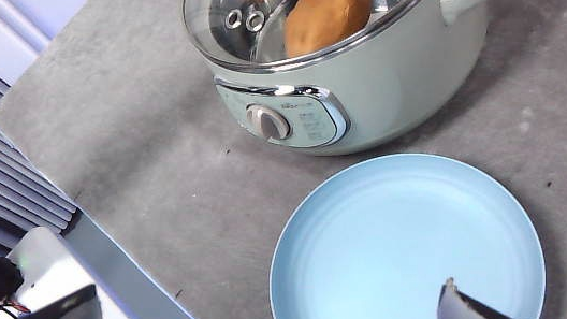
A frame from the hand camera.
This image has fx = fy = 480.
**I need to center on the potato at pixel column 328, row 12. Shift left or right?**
Right, no doubt.

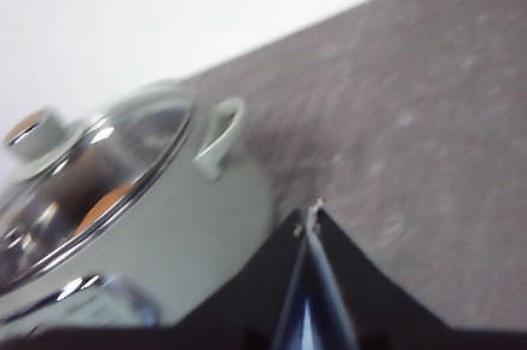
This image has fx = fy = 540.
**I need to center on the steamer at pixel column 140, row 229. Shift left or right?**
Left, no doubt.

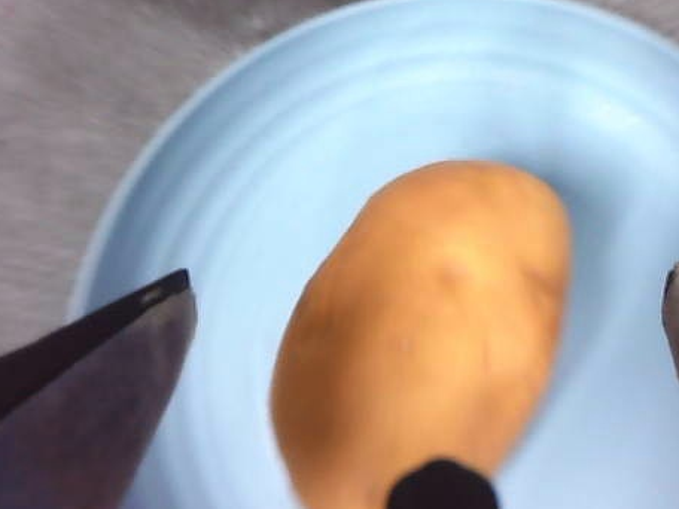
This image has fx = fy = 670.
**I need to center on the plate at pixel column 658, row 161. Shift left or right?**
Right, no doubt.

